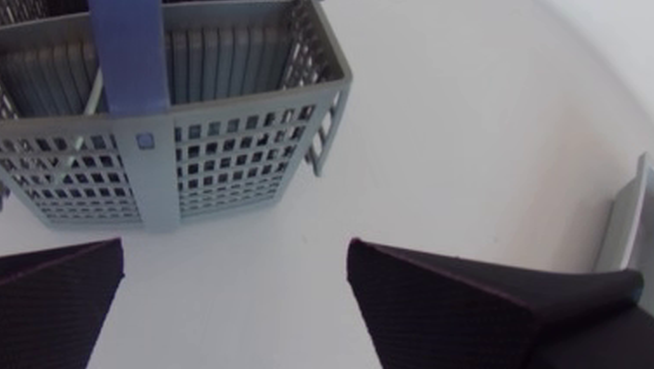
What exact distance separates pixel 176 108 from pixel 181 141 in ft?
0.063

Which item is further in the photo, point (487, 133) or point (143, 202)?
point (487, 133)

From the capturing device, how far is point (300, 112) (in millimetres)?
147

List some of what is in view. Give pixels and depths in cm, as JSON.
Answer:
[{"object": "basket", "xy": [150, 80], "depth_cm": 9.8}]

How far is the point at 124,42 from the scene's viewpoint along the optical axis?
84 mm

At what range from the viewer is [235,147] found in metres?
0.150

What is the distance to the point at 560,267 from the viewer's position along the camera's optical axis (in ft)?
0.947

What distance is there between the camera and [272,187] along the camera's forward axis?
0.670 feet

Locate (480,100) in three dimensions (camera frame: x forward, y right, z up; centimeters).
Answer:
(34.2, 14.5, 7.3)

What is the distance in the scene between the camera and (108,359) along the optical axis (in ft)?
0.562

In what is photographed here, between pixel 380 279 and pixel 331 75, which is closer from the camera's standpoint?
pixel 380 279

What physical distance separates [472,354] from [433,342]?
1.2 cm

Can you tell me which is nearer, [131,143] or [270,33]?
[131,143]

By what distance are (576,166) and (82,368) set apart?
0.424 m

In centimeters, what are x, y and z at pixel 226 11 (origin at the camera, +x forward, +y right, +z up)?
(15.6, -4.1, 7.5)

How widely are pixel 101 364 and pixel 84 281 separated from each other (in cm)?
13.4

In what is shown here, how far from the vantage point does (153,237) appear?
0.207 meters

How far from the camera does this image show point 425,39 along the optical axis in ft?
1.173
